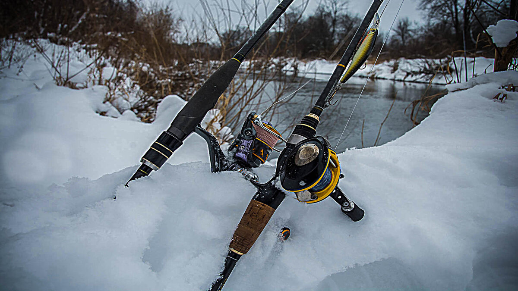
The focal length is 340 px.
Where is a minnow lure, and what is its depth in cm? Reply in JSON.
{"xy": [362, 50], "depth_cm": 49.6}
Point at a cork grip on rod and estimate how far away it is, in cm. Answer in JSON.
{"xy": [251, 226], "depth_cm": 37.1}
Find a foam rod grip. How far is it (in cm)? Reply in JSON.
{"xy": [205, 99], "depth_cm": 46.6}
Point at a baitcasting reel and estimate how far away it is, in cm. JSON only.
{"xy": [316, 175], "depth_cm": 34.4}
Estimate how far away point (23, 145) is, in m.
0.716
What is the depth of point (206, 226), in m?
0.409
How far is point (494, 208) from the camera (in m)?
0.416
